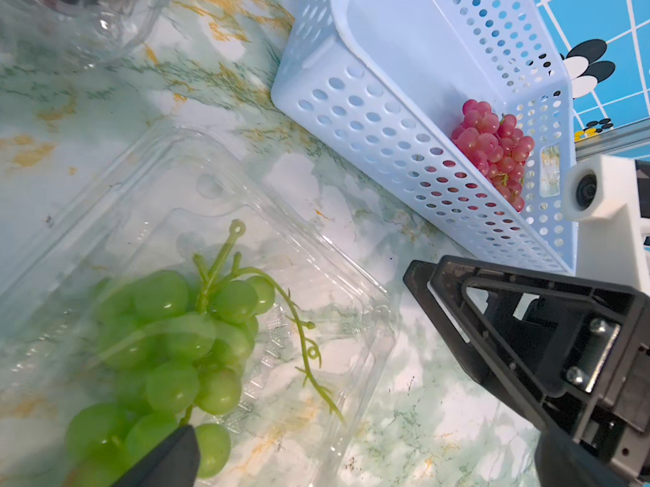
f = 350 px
Tell me how far into the scene the point at (193, 161) sits, measured from the camera. Give it in m.

roughly 0.195m

In this picture, how far from the camera is the point at (220, 141) in m?

roughly 0.205m

For this image, determine the depth of the point at (492, 486). Give it in m.

roughly 0.333m

Which is nearer to us in this shot, the point at (298, 56) or the point at (321, 235)?

the point at (298, 56)

Camera distance of the point at (343, 362) in m?

roughly 0.239m

How far back from the lens is the point at (326, 77) in m?

roughly 0.188m

